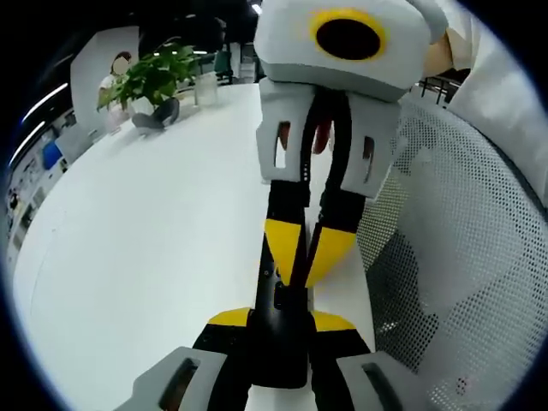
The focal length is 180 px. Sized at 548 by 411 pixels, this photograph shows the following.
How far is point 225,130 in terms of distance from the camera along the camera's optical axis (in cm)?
36.7

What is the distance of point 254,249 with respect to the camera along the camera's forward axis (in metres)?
0.17

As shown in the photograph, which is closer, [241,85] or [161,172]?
[161,172]

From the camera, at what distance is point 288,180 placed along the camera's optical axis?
0.10m

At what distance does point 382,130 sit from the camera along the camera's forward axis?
0.288 ft

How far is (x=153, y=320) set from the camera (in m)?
0.11

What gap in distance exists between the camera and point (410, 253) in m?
0.15

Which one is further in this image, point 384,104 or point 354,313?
point 354,313

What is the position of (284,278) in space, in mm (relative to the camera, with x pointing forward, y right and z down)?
(127, 1, 42)

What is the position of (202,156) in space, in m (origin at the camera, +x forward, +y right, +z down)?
(0.285, -0.145, -0.115)

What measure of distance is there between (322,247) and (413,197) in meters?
0.13

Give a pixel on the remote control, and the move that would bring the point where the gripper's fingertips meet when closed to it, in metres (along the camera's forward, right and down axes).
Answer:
(281, 321), offset (-0.015, 0.001, 0.017)

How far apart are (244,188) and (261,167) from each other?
0.13m

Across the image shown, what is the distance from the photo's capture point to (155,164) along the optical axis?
0.899 ft

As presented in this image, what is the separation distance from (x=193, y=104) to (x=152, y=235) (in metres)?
0.74

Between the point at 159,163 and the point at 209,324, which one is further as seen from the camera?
the point at 159,163

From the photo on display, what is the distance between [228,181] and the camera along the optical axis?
23.8 centimetres

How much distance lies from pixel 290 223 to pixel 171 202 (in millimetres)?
183
